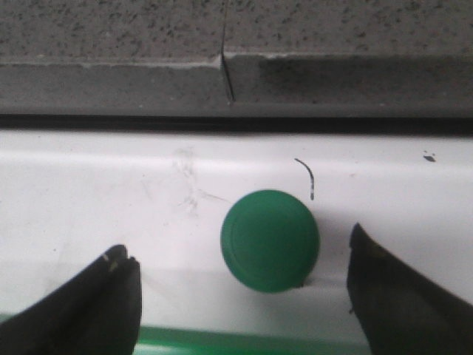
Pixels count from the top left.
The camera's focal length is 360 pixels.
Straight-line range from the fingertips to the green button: 0.025 meters.
